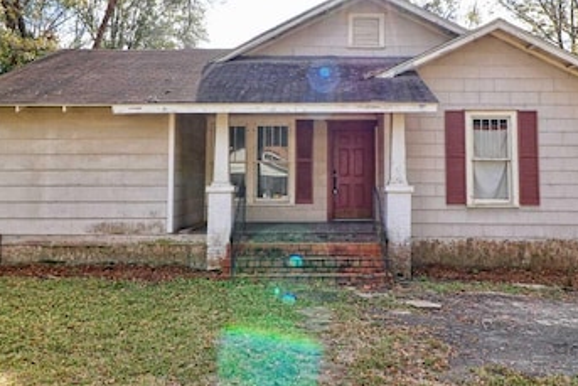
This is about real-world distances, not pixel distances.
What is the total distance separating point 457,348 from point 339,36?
24.8 ft

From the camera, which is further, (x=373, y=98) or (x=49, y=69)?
(x=49, y=69)

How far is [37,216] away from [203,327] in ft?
17.5

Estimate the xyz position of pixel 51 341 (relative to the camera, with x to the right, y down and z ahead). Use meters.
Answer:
(-2.46, 1.53, 5.25)

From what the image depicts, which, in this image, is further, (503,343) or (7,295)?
(7,295)

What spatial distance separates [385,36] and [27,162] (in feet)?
25.2

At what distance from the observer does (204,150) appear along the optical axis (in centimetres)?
1107

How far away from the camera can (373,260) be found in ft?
26.8

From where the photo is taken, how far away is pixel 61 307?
6599mm

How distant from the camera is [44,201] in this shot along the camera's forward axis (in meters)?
9.31

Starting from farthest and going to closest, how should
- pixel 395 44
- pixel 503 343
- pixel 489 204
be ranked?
pixel 395 44
pixel 489 204
pixel 503 343

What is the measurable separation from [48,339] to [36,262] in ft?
14.9

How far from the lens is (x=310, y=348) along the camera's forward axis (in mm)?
4964

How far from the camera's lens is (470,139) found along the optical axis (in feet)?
28.7

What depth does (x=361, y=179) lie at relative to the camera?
10.5 m

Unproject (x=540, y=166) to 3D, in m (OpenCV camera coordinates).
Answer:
(4.66, -0.51, 8.57)

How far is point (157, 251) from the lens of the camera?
9.07 m

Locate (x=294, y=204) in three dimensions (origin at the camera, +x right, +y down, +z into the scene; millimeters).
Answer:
(146, 233, 10474)

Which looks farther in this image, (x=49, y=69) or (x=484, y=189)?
(x=49, y=69)

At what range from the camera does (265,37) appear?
410 inches

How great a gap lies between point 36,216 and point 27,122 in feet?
5.85

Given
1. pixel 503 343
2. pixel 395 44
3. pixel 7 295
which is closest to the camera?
pixel 503 343

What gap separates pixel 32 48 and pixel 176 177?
32.9 feet
